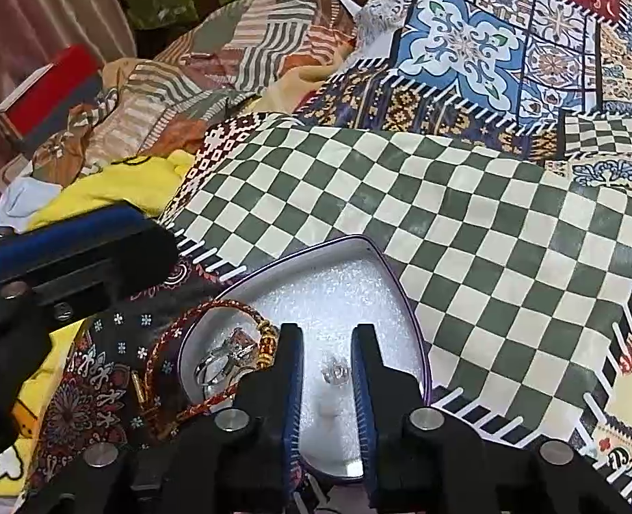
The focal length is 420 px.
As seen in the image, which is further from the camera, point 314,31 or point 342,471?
point 314,31

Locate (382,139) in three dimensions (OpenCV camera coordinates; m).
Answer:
(0.037, -0.064, 0.226)

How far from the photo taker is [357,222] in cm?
21.3

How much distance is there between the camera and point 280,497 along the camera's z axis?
0.07 metres

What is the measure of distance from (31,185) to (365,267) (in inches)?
25.73

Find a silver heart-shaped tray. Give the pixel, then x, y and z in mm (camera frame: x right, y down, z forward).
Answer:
[333, 289], at (8, 14, 183)

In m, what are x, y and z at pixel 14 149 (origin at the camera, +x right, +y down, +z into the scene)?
(-1.145, -0.389, 1.269)

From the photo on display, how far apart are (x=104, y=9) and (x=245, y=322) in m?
1.65

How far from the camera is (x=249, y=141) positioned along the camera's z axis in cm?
26.3

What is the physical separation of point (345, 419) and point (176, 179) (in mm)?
293

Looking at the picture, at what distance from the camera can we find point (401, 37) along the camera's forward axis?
35.8 cm

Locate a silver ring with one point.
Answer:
(222, 358)

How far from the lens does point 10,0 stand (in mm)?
1022

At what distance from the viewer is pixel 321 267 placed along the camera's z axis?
187mm

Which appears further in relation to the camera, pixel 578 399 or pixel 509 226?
pixel 509 226

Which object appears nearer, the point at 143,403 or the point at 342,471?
the point at 342,471

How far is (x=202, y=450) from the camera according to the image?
70 mm

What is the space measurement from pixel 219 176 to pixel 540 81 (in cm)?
32.1

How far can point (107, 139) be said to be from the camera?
631 mm
